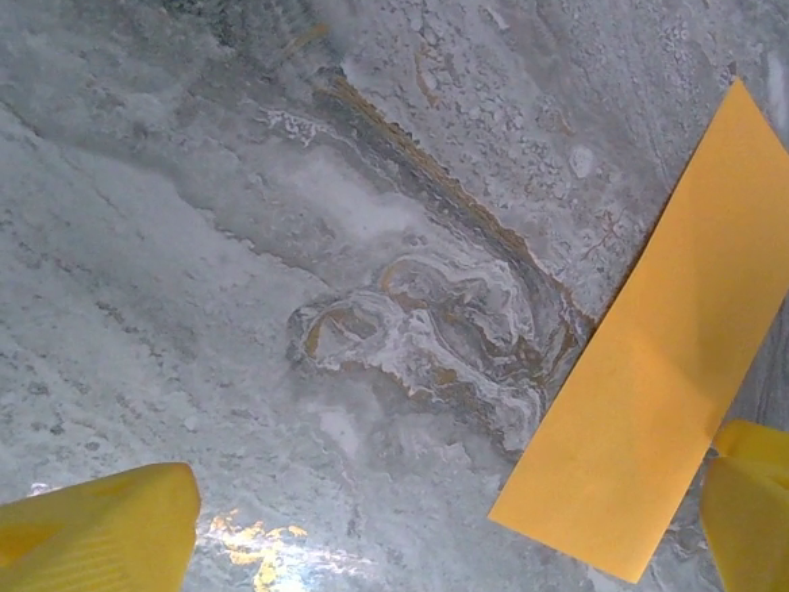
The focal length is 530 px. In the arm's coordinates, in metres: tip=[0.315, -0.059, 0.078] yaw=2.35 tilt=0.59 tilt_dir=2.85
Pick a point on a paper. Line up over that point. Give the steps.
Paper: at (596, 487)
Where the gripper would land: (328, 382)
Gap right in the picture: about 0.109 m
Gap up in the picture: about -0.066 m
Picture right, in the arm's axes = (cos(yaw), sin(yaw)) = (cos(2.35), sin(2.35)) = (-0.703, 0.711)
Picture up, in the arm's axes = (-sin(yaw), cos(yaw)) = (-0.711, -0.703)
Move = gap right * picture right + gap up * picture up = 0.109 * (-0.703, 0.711) + (-0.066) * (-0.711, -0.703) = (-0.030, 0.124) m
Goal = tip + move = (0.315, -0.059) + (-0.030, 0.124) = (0.285, 0.065) m
Distance to move = sqrt((-0.030)^2 + 0.124^2) = 0.128 m
Lined up before moving (within 0.02 m)? 0.128 >= 0.02, so no
